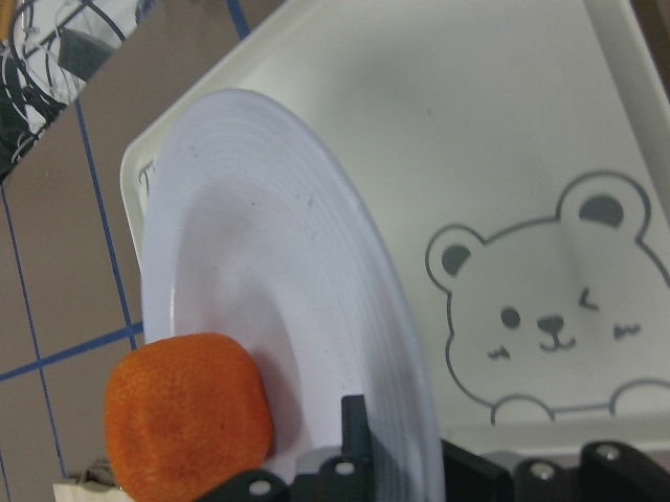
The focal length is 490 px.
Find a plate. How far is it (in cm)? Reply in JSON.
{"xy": [272, 261], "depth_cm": 22.7}
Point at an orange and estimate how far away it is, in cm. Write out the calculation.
Position in the image: (188, 413)
Edge pixels: (105, 437), (266, 399)
Size in pixels = sqrt((266 - 105)^2 + (437 - 399)^2) = 165 px
Physical size ≈ 9.0 cm
Depth = focal length * physical size / size in pixels = 490 * 9.0 / 165 = 26.7 cm
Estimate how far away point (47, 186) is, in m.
0.546
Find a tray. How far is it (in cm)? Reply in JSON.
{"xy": [471, 136], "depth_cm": 23.6}
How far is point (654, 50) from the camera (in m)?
0.189
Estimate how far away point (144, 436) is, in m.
0.252
